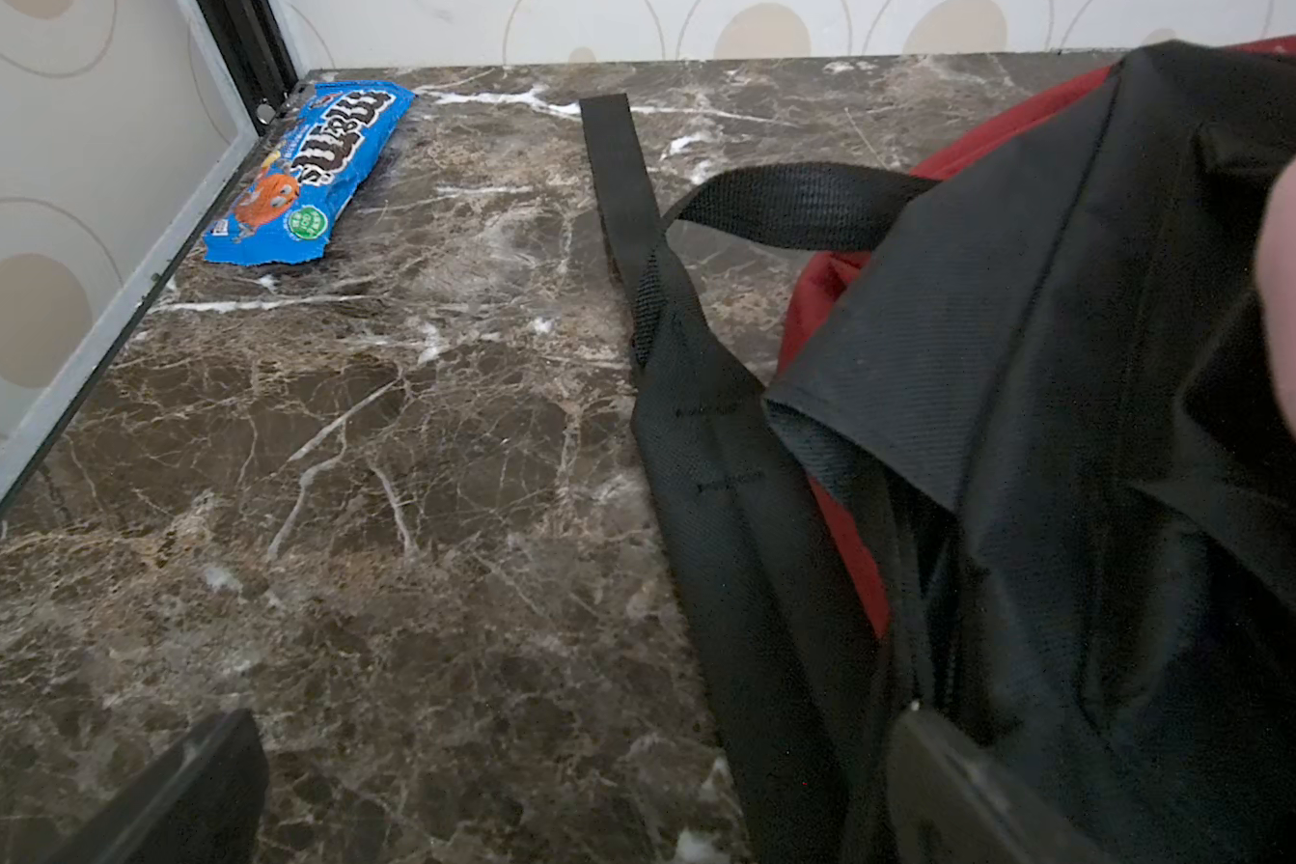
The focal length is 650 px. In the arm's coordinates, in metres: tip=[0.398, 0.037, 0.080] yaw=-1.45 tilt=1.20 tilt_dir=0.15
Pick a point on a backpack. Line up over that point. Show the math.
Backpack: at (1011, 478)
Spot straight below the gripper: (597, 832)
Error right in the picture: about 0.088 m
Error up in the picture: about 0.047 m
Picture right, in the arm's axes = (cos(yaw), sin(yaw)) = (cos(-1.45), sin(-1.45)) = (0.121, -0.993)
Picture up, in the arm's axes = (-sin(yaw), cos(yaw)) = (0.993, 0.121)
Move = error right * picture right + error up * picture up = 0.088 * (0.121, -0.993) + 0.047 * (0.993, 0.121) = (0.057, -0.082) m
Goal = tip + move = (0.398, 0.037) + (0.057, -0.082) = (0.455, -0.045) m
Length of the move = sqrt(0.057^2 + (-0.082)^2) = 0.100 m
Lined up before the move (within 0.02 m)? 0.100 >= 0.02, so no
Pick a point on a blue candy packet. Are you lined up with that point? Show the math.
Blue candy packet: at (278, 224)
Spot straight below the gripper: (597, 832)
Error right in the picture: about -0.133 m
Error up in the picture: about 0.207 m
Picture right, in the arm's axes = (cos(yaw), sin(yaw)) = (cos(-1.45), sin(-1.45)) = (0.121, -0.993)
Picture up, in the arm's axes = (-sin(yaw), cos(yaw)) = (0.993, 0.121)
Move = error right * picture right + error up * picture up = -0.133 * (0.121, -0.993) + 0.207 * (0.993, 0.121) = (0.189, 0.157) m
Goal = tip + move = (0.398, 0.037) + (0.189, 0.157) = (0.587, 0.194) m
Length of the move = sqrt(0.189^2 + 0.157^2) = 0.246 m
Lined up (within 0.02 m)? 0.246 >= 0.02, so no
